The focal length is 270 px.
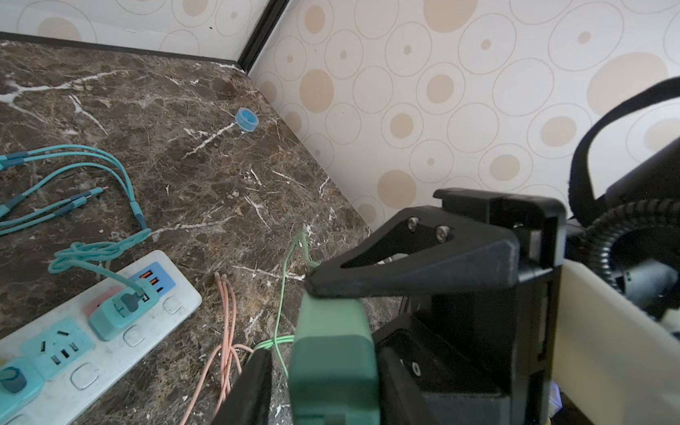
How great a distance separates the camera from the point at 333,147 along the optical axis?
30.68 inches

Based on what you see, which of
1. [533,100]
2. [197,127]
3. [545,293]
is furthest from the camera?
[533,100]

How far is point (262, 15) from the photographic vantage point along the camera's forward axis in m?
0.69

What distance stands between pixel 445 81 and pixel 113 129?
642 mm

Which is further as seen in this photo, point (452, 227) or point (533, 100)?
point (533, 100)

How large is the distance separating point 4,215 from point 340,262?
1.139ft

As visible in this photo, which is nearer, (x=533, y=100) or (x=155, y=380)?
(x=155, y=380)

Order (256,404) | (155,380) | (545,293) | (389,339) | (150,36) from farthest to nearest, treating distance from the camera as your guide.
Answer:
(150,36)
(155,380)
(389,339)
(545,293)
(256,404)

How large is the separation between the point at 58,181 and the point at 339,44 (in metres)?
0.62

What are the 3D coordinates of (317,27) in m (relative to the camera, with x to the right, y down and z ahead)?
(-0.061, -0.444, 0.687)

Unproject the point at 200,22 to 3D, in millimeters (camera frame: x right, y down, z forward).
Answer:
(-311, -394, 580)

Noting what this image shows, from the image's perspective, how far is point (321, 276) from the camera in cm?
11.1

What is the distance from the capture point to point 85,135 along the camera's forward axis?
13.23 inches

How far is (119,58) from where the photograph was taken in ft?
1.45

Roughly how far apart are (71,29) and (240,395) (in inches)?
24.50

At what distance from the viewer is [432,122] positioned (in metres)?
0.67

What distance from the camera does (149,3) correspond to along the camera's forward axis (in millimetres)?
473

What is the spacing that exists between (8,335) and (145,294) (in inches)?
3.63

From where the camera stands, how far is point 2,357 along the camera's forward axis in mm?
185

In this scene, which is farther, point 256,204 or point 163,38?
point 163,38

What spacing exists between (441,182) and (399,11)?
0.38 meters

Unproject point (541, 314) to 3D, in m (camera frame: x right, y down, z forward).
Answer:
(0.081, 0.039, 0.117)

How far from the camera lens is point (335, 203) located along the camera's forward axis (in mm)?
678
